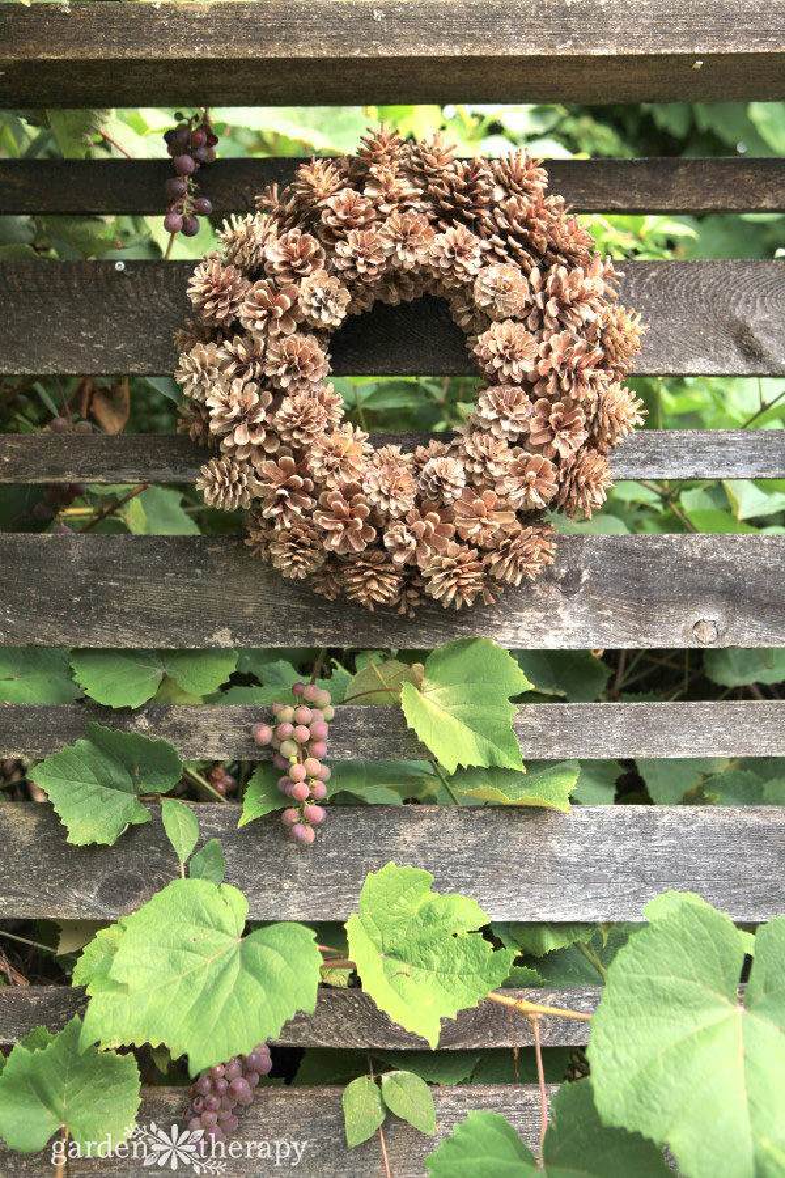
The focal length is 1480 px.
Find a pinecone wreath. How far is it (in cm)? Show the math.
Pixel: (509, 339)
Opposite edges: (372, 606), (438, 135)
Size in pixels = sqrt((438 - 372)**2 + (606 - 135)**2) = 476 px
Physical size ~ 36.0 cm
Depth = focal length * physical size / size in pixels = 1480 * 36.0 / 476 = 111.9 cm
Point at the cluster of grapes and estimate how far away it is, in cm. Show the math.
Pixel: (301, 755)
Opposite edges: (300, 683), (302, 846)
Size in pixels = sqrt((302 - 300)**2 + (846 - 683)**2) = 163 px
Physical size ~ 12.7 cm
Depth = focal length * physical size / size in pixels = 1480 * 12.7 / 163 = 115.3 cm
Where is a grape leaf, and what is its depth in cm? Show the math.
Pixel: (198, 977)
Opposite edges: (75, 979), (321, 961)
Size in pixels = sqrt((321 - 75)**2 + (979 - 961)**2) = 247 px
Physical size ~ 16.5 cm
Depth = focal length * physical size / size in pixels = 1480 * 16.5 / 247 = 98.9 cm
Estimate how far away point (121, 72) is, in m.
1.127
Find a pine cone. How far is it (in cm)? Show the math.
Pixel: (344, 520)
Opposite edges: (340, 487), (349, 551)
Size in pixels = sqrt((349 - 340)**2 + (551 - 487)**2) = 65 px
Physical size ~ 4.9 cm
Depth = focal length * physical size / size in pixels = 1480 * 4.9 / 65 = 111.6 cm
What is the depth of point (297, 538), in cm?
112.6
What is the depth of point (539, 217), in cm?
112.2
